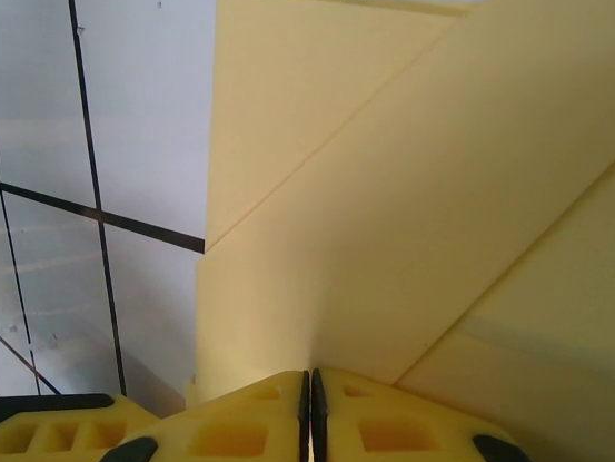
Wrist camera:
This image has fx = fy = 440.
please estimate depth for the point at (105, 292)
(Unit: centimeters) ~15.4 cm.
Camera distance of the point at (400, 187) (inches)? ~2.8 in.
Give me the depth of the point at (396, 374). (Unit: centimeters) ~8.1 cm.
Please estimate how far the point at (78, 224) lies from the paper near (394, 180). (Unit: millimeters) ~128 mm.
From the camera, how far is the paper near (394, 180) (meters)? ~0.073 m.
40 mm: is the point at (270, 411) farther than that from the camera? Yep.
